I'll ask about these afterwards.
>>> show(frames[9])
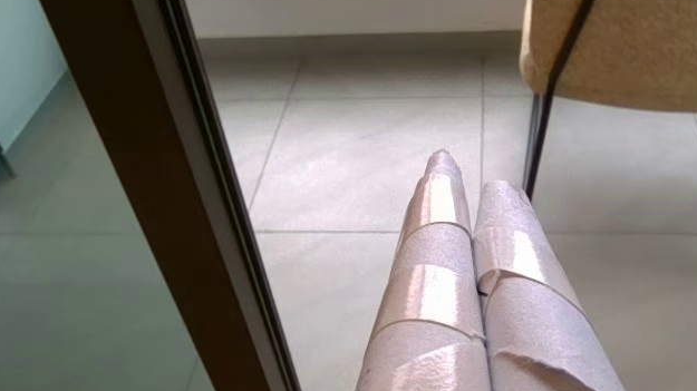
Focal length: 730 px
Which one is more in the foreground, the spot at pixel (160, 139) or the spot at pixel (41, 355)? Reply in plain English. The spot at pixel (160, 139), by the look of it.
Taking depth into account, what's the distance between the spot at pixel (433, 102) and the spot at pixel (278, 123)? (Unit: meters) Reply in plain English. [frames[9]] I'd say 0.45 metres.
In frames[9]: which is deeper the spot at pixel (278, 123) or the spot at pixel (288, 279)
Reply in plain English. The spot at pixel (278, 123), it's more distant.
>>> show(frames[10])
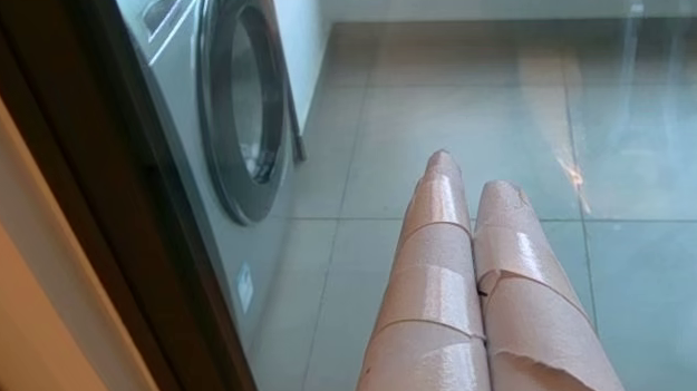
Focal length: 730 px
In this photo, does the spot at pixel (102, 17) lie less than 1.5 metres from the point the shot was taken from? yes
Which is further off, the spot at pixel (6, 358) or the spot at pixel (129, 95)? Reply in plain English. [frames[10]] The spot at pixel (6, 358) is further away.
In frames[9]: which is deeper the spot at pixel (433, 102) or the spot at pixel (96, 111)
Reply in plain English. The spot at pixel (433, 102) is the more distant one.
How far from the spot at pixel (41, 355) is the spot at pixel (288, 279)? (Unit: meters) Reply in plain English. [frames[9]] Close to 0.70 metres.
